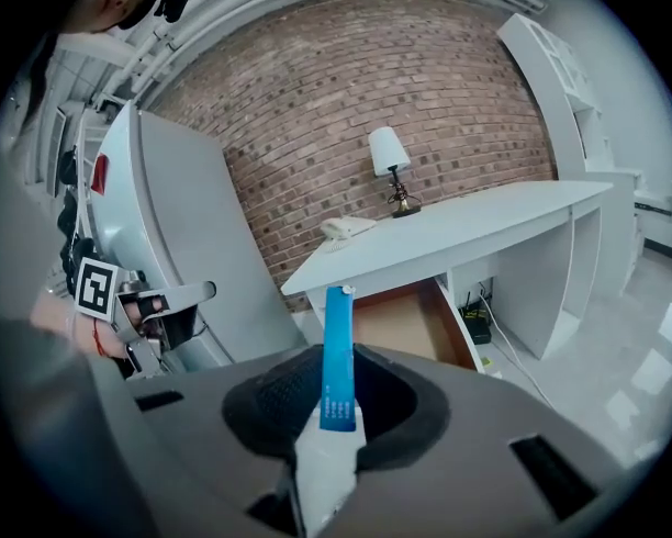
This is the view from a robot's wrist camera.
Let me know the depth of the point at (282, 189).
~80.3 cm
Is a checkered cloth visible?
no
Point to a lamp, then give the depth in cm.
(389, 164), 57.7 cm
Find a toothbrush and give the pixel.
toothbrush not visible
